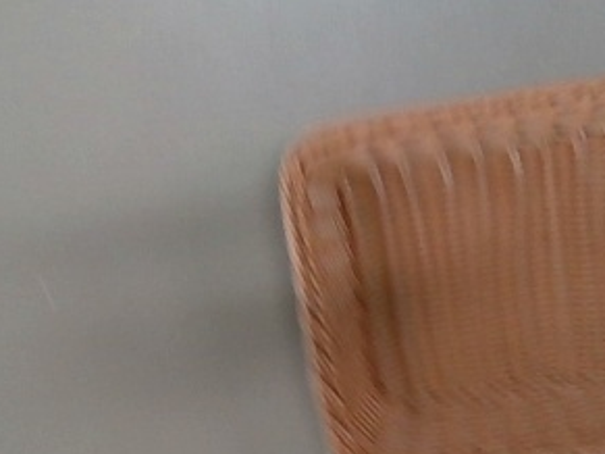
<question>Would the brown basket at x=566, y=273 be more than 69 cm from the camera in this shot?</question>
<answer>no</answer>
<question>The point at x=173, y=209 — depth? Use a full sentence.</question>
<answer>From where the picture was taken, the point at x=173, y=209 is about 55.5 cm away.</answer>
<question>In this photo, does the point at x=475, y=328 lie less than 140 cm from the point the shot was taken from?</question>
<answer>yes</answer>
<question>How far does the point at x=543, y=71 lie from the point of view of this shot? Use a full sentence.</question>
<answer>Measured from the camera, the point at x=543, y=71 is 53.7 cm away.</answer>
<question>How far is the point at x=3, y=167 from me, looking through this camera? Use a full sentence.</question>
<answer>The distance between the lens and the point at x=3, y=167 is 55.1 cm.</answer>
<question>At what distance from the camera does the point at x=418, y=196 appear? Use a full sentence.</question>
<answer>The image puts the point at x=418, y=196 at a depth of 53.9 cm.</answer>
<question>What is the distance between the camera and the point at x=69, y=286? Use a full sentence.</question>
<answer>The distance from the camera to the point at x=69, y=286 is 56.6 cm.</answer>
